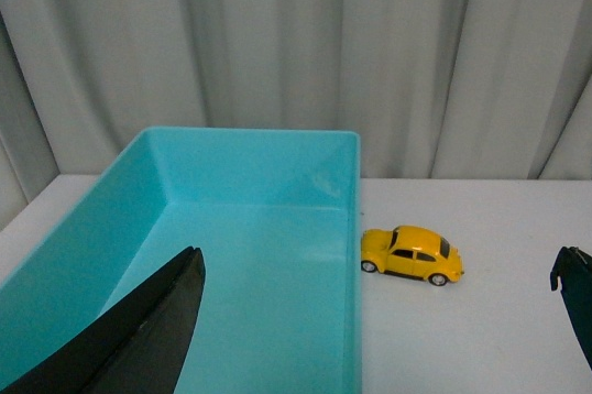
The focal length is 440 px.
When listing objects in order starting from the image's left edge, does the toy come before or after the gripper?
(A) after (B) before
=> A
Is the statement 'the toy is to the right of the gripper, as the camera sees it' false or true?
(A) false (B) true
=> B
